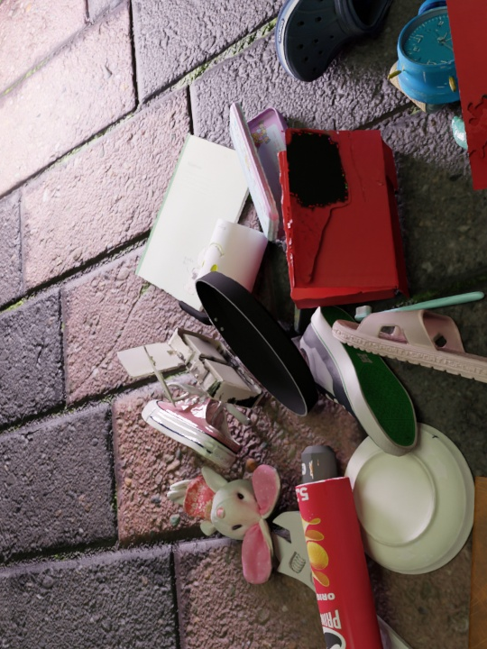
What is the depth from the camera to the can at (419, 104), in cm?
106.1
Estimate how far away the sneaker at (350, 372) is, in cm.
103.4
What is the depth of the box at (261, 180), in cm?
119.4
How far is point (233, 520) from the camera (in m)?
1.104
